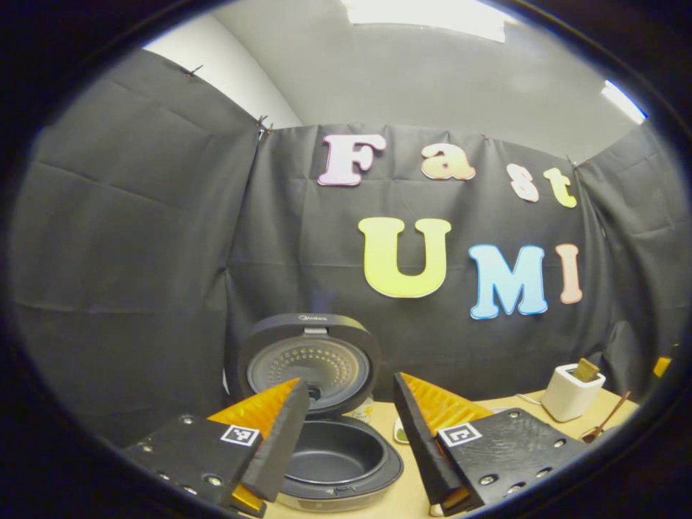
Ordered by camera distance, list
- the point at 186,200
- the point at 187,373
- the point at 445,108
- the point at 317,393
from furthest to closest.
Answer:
the point at 445,108
the point at 186,200
the point at 187,373
the point at 317,393

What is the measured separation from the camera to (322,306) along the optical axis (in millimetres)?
800

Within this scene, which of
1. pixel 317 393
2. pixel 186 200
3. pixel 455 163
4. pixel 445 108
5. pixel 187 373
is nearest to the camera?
pixel 317 393

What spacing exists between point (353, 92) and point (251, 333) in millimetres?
3152

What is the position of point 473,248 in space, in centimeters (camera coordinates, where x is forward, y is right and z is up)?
(79.4, 48.9, 5.0)

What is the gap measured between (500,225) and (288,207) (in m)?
0.90

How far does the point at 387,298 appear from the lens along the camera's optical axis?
0.79 m

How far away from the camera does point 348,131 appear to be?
3.466ft

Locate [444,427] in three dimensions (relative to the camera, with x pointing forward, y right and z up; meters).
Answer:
(0.065, 0.041, -0.080)

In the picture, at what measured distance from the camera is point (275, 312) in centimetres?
81.5

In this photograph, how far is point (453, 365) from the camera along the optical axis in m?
0.70

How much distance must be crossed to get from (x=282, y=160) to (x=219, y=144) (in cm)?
33.7

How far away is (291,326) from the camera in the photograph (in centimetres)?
29.2

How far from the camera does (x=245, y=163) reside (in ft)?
3.28

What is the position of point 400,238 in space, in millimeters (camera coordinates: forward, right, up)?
(839, 204, 90)

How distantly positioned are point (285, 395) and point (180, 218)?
0.83 metres

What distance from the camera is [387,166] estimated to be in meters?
0.95

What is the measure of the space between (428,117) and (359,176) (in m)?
2.42

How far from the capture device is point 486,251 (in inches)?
30.75

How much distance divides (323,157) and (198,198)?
60.4 cm

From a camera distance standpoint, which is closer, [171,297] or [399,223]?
[171,297]

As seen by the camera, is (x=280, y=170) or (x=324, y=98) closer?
(x=280, y=170)
